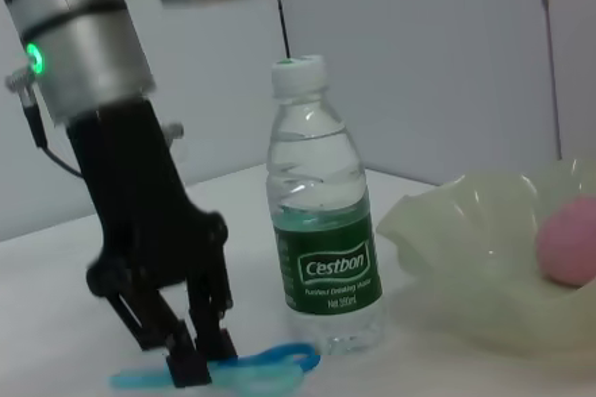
1. Sanity check: how long is the bottle seen at x=323, y=216 really?
a: 26.1cm
b: 17.6cm
b
2. In the real world, how wide is the bottle seen at x=323, y=216?
a: 1.5cm
b: 3.7cm
c: 2.4cm
d: 5.8cm
d
3. I'd like the distance from the camera to the peach seen at x=577, y=243.
a: 97.3cm
b: 26.6cm
c: 50.9cm
c
4. which is nearer, the scissors seen at x=239, y=370 or the bottle seen at x=323, y=216
a: the bottle
b: the scissors
b
